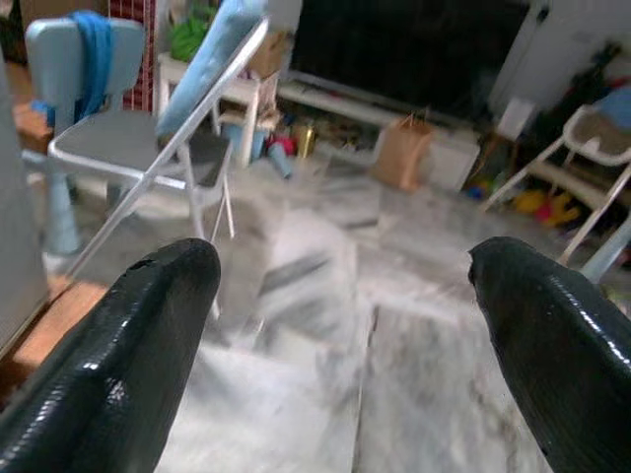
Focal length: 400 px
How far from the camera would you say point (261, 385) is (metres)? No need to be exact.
About 0.98 m.
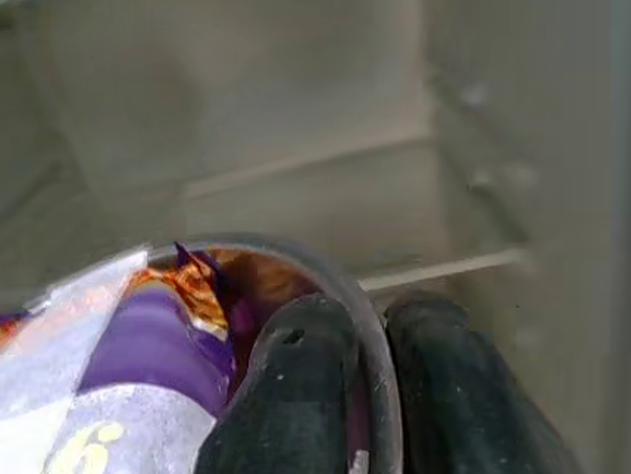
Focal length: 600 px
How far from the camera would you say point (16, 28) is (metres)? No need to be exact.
About 0.56 m.
